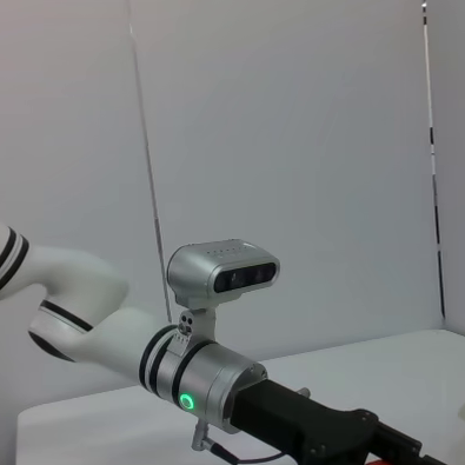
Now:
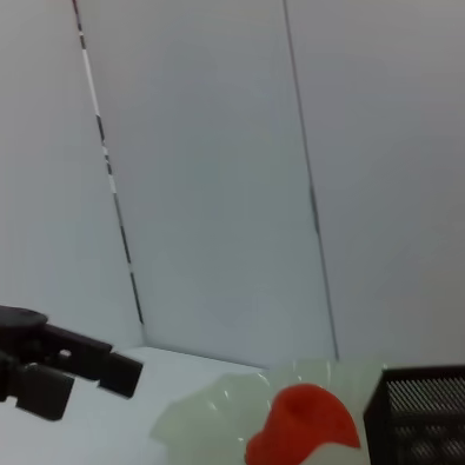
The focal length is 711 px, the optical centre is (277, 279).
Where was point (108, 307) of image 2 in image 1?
[413, 288]
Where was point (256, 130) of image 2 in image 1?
out of view
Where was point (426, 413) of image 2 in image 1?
out of view
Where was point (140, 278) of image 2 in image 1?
[447, 263]
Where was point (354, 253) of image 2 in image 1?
out of view
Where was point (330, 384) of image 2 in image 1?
out of view
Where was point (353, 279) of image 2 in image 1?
out of view
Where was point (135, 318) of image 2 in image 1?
[437, 301]
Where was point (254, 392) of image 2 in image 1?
out of view
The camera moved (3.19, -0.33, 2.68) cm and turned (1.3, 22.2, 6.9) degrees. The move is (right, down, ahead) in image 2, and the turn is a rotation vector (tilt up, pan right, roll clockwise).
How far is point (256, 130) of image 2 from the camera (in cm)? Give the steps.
Match in image 1: out of view, so can't triangulate
Depth by eye ≈ 74.2 cm
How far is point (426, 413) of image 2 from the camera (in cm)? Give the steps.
Match in image 1: out of view, so can't triangulate
Depth by eye ≈ 37.5 cm
